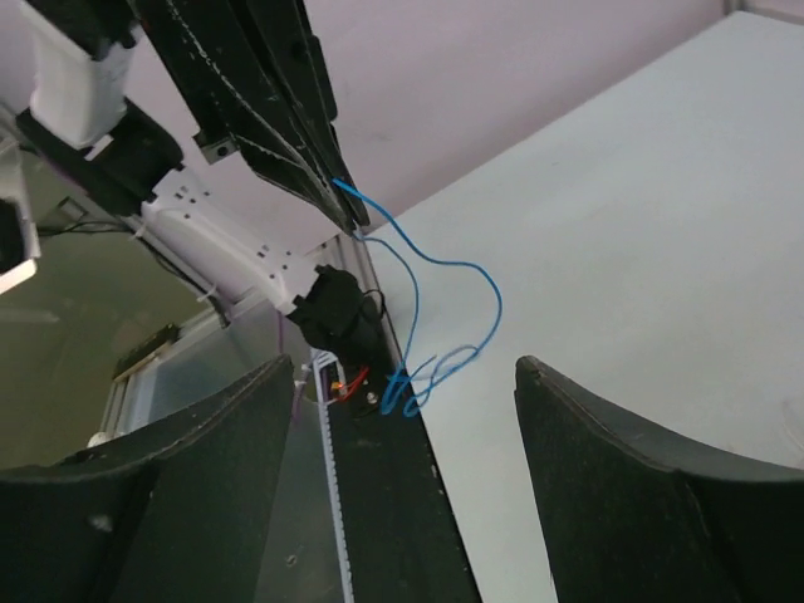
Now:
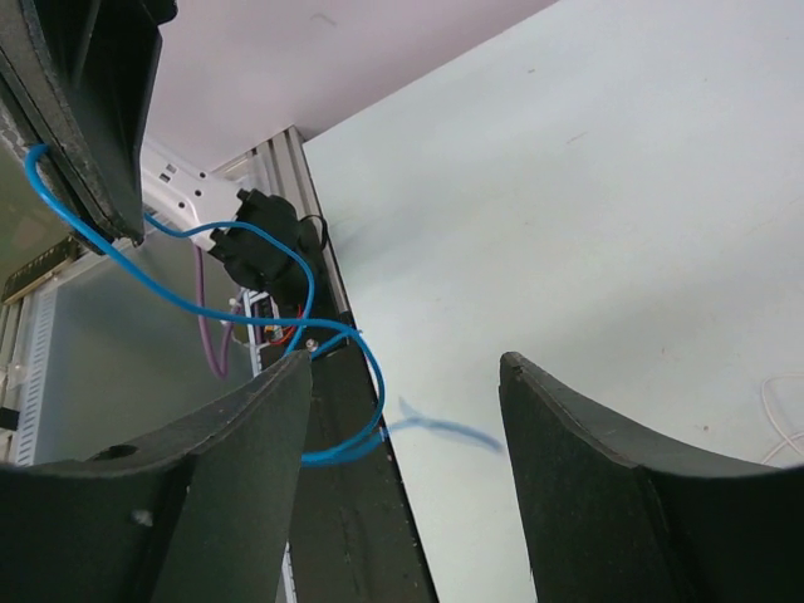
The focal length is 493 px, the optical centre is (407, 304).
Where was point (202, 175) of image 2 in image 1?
[288, 253]
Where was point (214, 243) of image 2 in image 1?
[295, 306]
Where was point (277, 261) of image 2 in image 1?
[344, 321]
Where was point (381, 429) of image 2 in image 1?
[433, 466]
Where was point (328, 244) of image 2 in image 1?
[386, 314]
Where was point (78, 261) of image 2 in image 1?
[176, 343]
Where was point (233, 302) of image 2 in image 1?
[304, 367]
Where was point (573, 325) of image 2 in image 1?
[602, 367]
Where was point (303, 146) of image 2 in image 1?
[364, 239]
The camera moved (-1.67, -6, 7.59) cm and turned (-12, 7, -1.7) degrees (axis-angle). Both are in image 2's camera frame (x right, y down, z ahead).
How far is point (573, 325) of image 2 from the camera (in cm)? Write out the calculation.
In image 1: (602, 367)
Lens distortion: small
With the camera's turn undone = (602, 367) rotated by (12, -7, 1.7) degrees = (534, 267)
Disparity in y = 267 − 325 = -58 px
Pixels from centre = 267 − 304 = -37 px
Depth = (focal length × move down − pixels from centre × move ahead) ÷ disparity = (493 × (-6) − (-37) × 7.59) ÷ (-58) = (-2958 − (-280.83)) ÷ (-58) = -2677.17 ÷ (-58) = 46.2 cm
